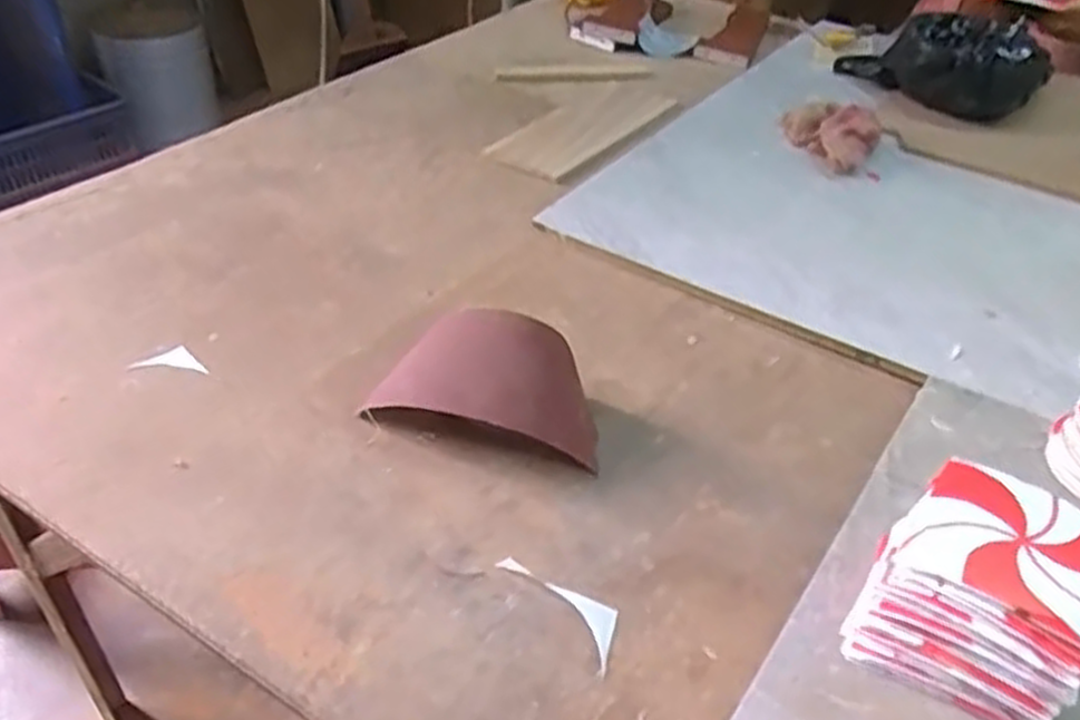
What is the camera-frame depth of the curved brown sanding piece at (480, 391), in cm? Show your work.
Edge pixels: (360, 410), (597, 469)
Real size parallel to the image plane ≈ 17.9 cm
Size in pixels = √((597 − 360)² + (469 − 410)²) = 244 px
Focal length ≈ 880 px
Depth = focal length × real size ÷ size in pixels = 880 × 17.9 ÷ 244 = 64.6 cm
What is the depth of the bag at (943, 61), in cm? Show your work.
Edge pixels: (838, 57), (1051, 75)
Real size parallel to the image plane ≈ 27.2 cm
Size in pixels = √((1051 − 838)² + (75 − 57)²) = 214 px
Depth = focal length × real size ÷ size in pixels = 880 × 27.2 ÷ 214 = 111.9 cm
